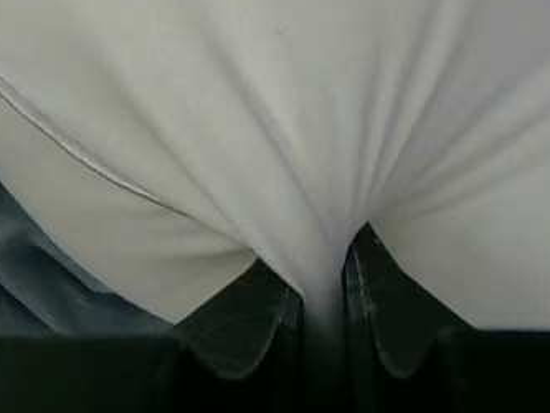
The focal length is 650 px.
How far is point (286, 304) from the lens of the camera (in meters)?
0.100

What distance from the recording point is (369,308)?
3.69 inches

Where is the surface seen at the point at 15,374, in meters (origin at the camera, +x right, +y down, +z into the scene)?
(-0.013, 0.009, 0.036)

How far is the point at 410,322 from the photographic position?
0.086 meters

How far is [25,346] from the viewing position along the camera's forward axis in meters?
0.037

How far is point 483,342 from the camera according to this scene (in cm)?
3.8

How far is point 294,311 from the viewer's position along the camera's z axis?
0.348 feet

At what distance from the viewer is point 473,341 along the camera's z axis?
3.9 centimetres

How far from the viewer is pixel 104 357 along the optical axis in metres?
0.037

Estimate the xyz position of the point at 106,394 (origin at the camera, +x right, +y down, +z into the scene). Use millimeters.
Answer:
(-9, 10, 37)

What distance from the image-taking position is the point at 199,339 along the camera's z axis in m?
0.082
